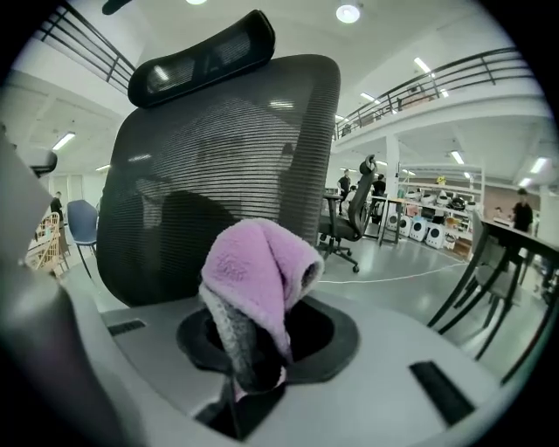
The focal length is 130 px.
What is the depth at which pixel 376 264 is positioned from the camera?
121.7cm

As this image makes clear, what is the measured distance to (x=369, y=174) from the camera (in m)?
0.98

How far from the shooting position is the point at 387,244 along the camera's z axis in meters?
1.75

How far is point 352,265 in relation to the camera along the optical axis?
120.9cm

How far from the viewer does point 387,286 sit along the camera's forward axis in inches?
33.76

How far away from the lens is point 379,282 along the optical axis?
925 mm

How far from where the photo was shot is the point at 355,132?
330.7 cm

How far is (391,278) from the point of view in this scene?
0.94 m

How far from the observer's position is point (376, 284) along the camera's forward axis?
2.983ft
